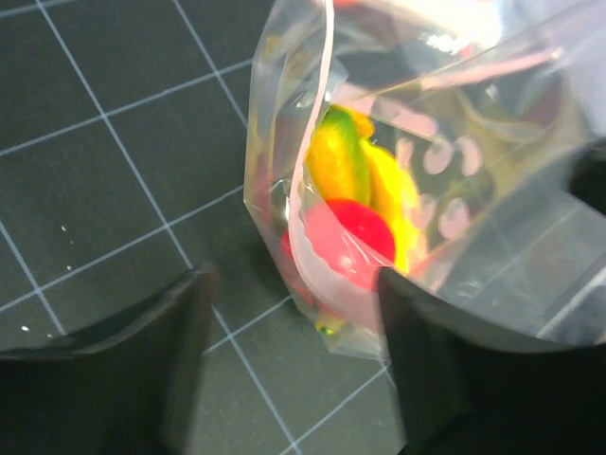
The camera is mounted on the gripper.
Input: Would you say the spot at (162, 66) lies more than 20 cm from where the camera is? Answer in JSON.
Output: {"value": true}
Input: Which is farther out, the spot at (590, 167) or the spot at (280, 424)? Answer in JSON.
Output: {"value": "spot at (280, 424)"}
Input: In this picture, how far from the camera is the spot at (40, 60) in centimetres? Answer in JSON.
Output: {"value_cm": 30.3}
Input: how far away is the spot at (40, 60) from the spot at (280, 424)
Measure in centimetres. Answer in JSON.
Output: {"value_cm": 36.4}
Input: I need the actual distance from the spot at (103, 67) to the spot at (157, 131), not the on-screen one. Measure in centimetres. Answer in JSON.
Output: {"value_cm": 7.1}
Input: distance camera the spot at (157, 131)
Measure in centimetres. Answer in JSON.
Output: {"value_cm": 32.4}
Input: What depth does the camera see the spot at (95, 213) at in centimetres? Answer in JSON.
Output: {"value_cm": 29.7}
